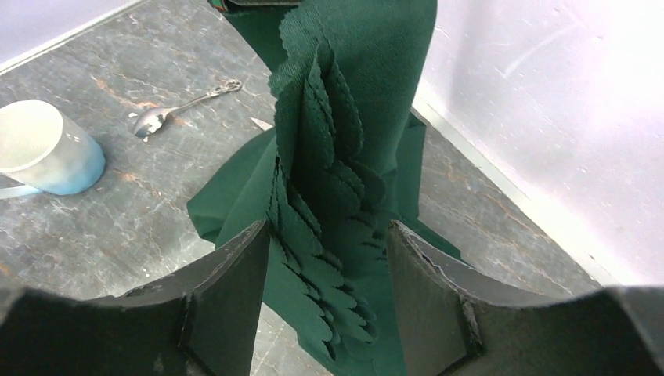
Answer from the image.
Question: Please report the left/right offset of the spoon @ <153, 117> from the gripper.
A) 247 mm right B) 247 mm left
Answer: B) 247 mm left

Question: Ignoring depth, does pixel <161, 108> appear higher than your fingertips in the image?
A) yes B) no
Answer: A) yes

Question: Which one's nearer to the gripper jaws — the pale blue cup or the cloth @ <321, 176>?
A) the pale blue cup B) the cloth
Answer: B) the cloth

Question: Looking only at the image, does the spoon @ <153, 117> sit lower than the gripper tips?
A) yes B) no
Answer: B) no

